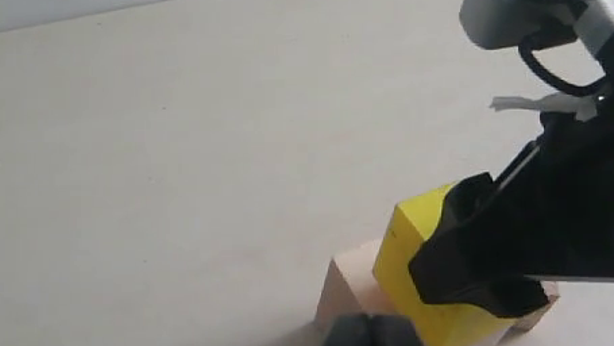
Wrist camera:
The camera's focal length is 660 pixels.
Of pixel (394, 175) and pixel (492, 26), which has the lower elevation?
pixel (394, 175)
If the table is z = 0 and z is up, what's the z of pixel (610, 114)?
25.7 cm
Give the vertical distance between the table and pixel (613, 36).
27.1 cm
